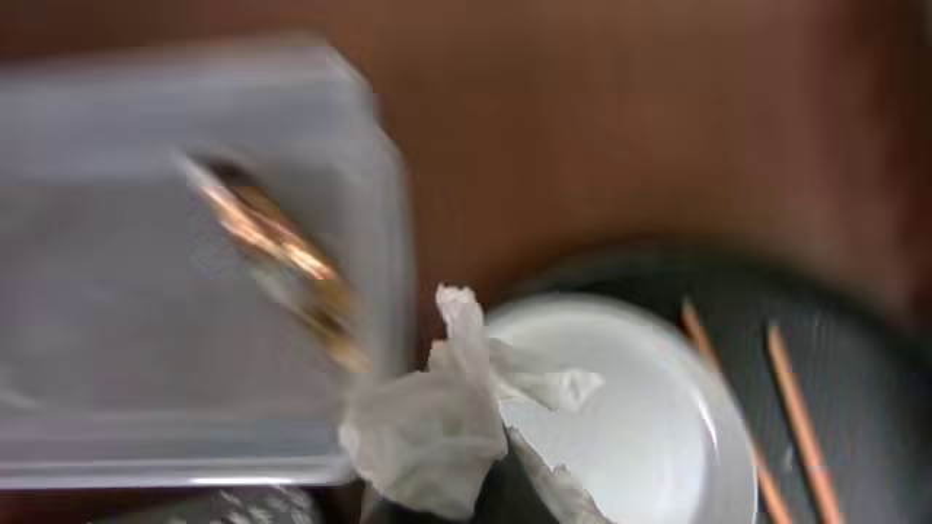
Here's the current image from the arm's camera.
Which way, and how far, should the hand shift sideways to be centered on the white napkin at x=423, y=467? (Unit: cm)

left by 0.5

